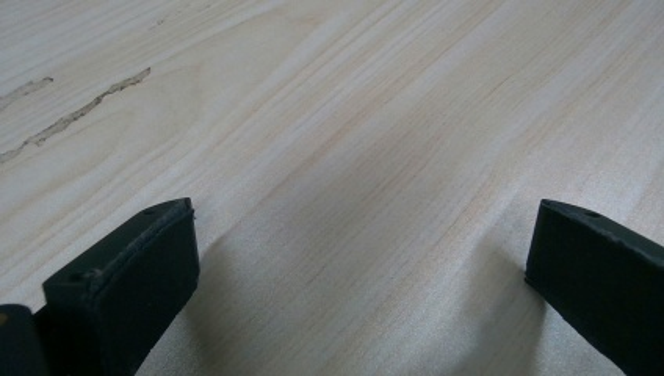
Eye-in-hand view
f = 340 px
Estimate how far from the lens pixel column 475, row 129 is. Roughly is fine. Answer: Approx. 5 in.
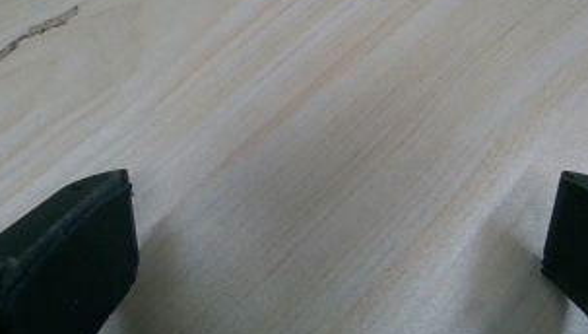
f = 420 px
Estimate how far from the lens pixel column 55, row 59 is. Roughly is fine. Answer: Approx. 5 in.
